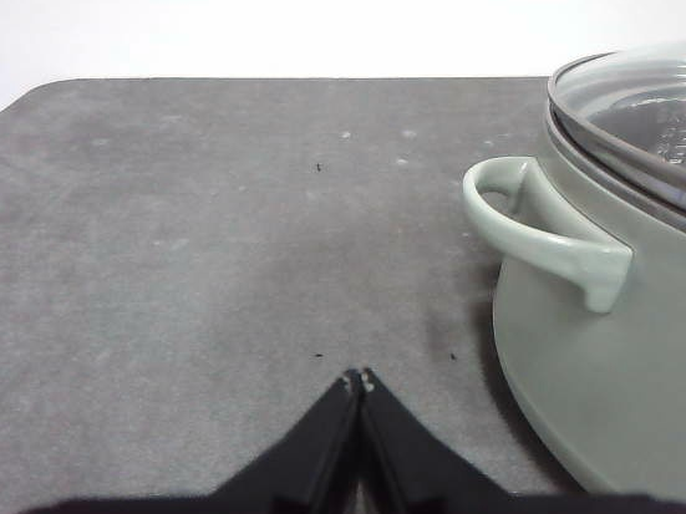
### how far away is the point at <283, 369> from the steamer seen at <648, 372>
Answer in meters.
0.18

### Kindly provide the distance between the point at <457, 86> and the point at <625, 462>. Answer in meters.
0.58

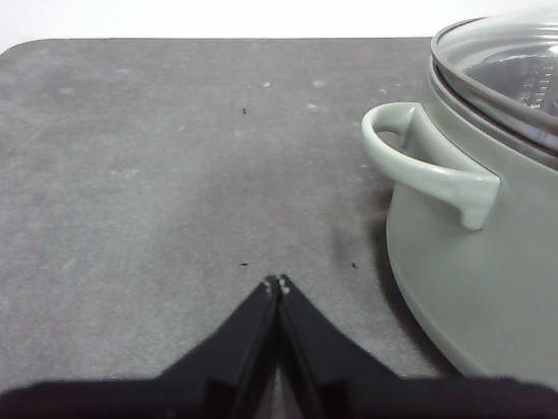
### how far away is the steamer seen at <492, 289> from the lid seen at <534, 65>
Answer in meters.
0.18

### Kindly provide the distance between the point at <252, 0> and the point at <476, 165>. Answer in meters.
0.61

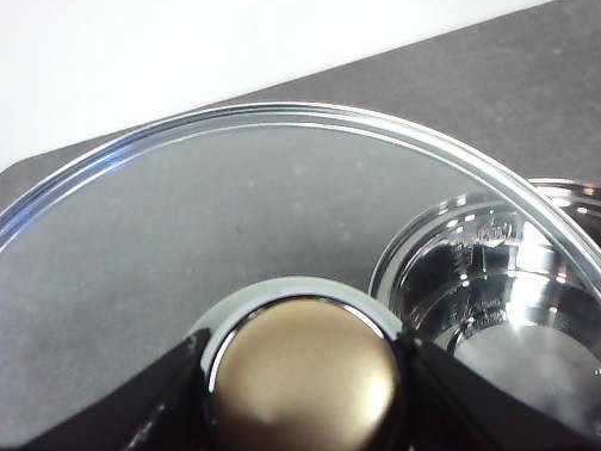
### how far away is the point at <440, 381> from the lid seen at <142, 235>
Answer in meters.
0.62

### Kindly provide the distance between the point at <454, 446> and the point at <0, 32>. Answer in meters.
0.77

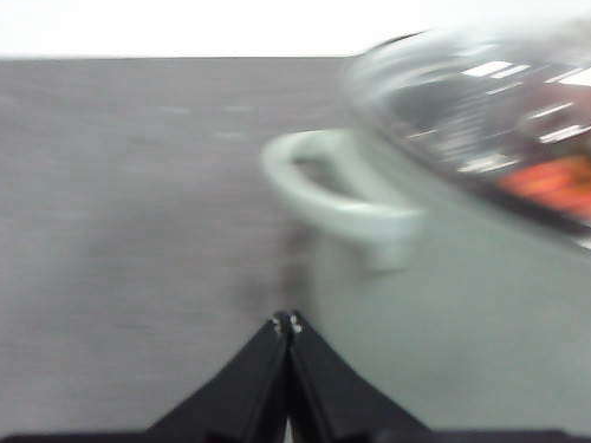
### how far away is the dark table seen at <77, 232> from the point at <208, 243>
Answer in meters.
0.09

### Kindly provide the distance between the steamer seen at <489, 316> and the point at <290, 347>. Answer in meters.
0.09

